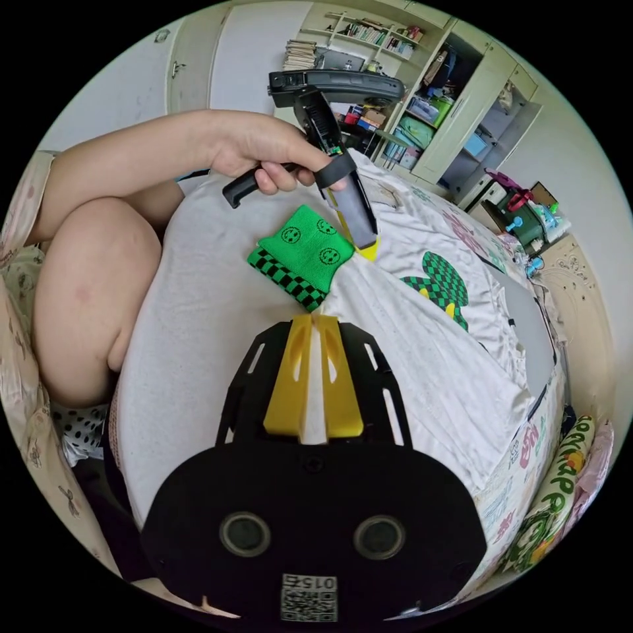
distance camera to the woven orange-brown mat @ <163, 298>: not visible
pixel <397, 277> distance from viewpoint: 35.9 centimetres
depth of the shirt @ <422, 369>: 26.9 centimetres
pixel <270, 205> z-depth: 33.5 centimetres
